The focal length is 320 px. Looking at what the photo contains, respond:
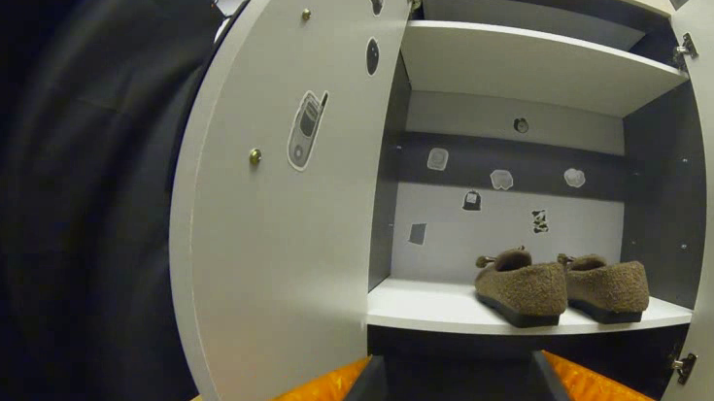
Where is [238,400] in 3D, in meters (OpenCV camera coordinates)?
(-0.074, 0.112, 0.124)

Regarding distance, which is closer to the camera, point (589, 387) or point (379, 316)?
point (589, 387)

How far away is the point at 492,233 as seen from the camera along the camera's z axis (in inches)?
23.26

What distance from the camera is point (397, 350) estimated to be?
60.2 centimetres

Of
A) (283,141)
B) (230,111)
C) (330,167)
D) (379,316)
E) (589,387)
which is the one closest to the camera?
(589,387)

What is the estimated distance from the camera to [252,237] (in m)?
0.159

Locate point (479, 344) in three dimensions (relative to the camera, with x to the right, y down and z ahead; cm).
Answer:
(23.7, 34.4, 54.8)

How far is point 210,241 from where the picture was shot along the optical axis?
0.128 metres

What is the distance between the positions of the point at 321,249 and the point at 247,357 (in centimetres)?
11.7

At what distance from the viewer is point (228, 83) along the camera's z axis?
12.6cm

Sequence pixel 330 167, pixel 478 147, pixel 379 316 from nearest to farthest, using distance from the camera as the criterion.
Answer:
pixel 330 167
pixel 379 316
pixel 478 147

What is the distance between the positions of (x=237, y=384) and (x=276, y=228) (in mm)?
103

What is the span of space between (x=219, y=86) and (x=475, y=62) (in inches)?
18.76

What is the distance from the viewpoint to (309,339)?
0.216 meters

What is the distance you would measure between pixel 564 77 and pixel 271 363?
0.613 metres

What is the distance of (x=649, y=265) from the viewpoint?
1.264ft

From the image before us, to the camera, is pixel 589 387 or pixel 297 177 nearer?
pixel 589 387

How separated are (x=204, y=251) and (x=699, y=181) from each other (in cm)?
61.0

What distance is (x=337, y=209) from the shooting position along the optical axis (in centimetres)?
27.1

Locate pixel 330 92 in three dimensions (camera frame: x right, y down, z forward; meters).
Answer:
(-0.025, -0.093, 0.229)

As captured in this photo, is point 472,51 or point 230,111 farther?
point 472,51

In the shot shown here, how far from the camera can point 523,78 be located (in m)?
0.476

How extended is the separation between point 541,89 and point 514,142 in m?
0.142
